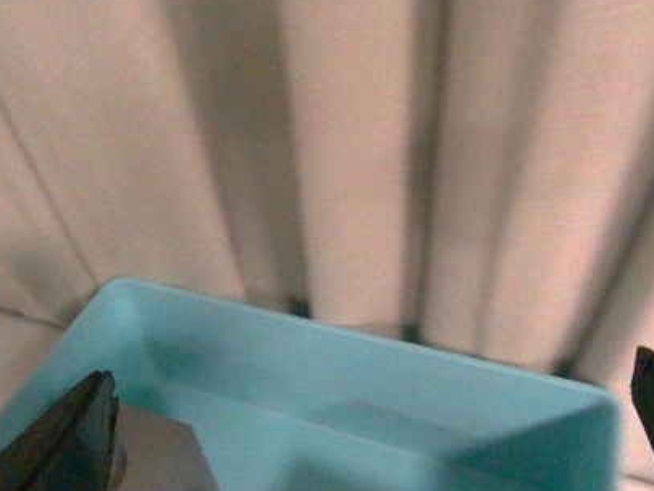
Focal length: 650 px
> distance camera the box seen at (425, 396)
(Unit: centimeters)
approx. 36 cm
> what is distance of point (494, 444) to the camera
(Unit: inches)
approx. 15 in
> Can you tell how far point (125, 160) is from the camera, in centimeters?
approx. 33 cm
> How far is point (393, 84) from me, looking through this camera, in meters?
approx. 0.25 m
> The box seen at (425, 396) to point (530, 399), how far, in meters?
approx. 0.06 m
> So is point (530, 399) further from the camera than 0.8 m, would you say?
no
